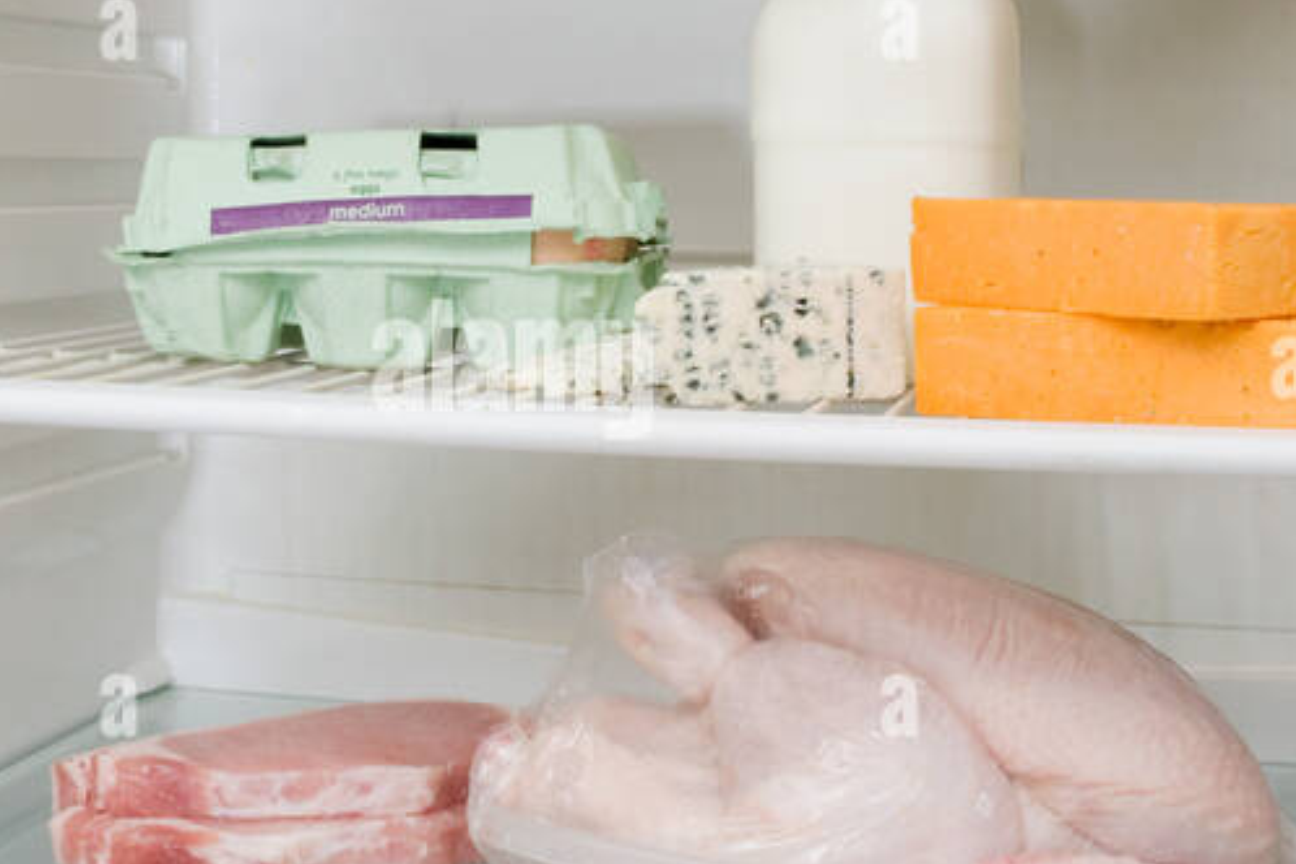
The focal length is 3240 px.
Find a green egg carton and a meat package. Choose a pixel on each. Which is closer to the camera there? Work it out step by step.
Green egg carton: pixel (389, 243), depth ≈ 92.3 cm
Meat package: pixel (891, 795), depth ≈ 82.4 cm
Comparison: 82.4 < 92.3
Answer: meat package
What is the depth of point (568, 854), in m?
0.85
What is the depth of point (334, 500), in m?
1.16
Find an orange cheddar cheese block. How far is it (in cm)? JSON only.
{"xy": [1128, 258], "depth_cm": 77.9}
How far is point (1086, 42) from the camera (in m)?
1.06
